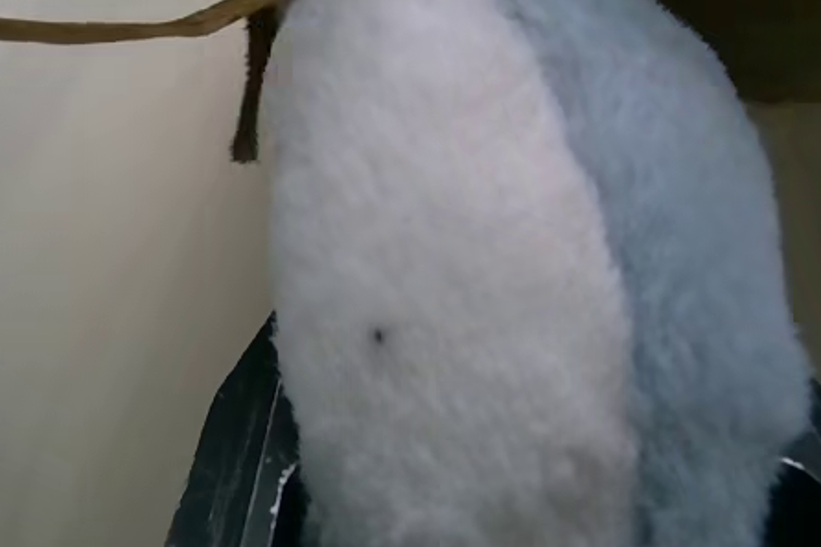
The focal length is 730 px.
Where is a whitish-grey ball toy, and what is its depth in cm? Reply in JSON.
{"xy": [497, 341], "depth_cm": 5.4}
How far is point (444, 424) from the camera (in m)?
0.055
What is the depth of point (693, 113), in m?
0.061
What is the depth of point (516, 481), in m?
0.054
